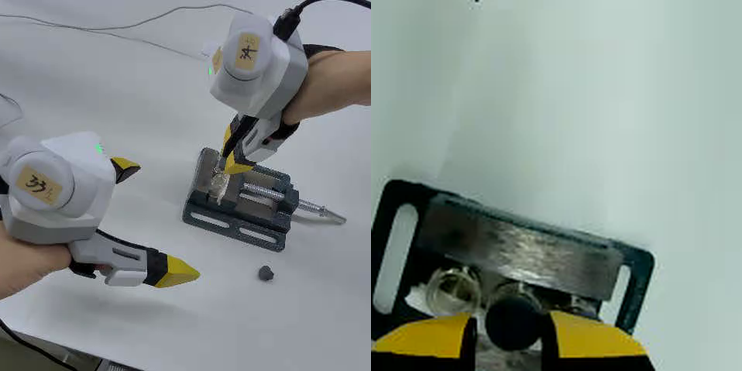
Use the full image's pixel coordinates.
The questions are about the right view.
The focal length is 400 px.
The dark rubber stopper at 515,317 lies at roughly 12.8 cm from the camera.
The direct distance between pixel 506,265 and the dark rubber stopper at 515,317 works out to 2.4 cm.
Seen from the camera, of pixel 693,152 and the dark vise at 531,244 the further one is pixel 693,152.
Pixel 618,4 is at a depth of 20.4 cm.
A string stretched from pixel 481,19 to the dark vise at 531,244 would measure 12.0 cm.
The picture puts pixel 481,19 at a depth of 19.3 cm.
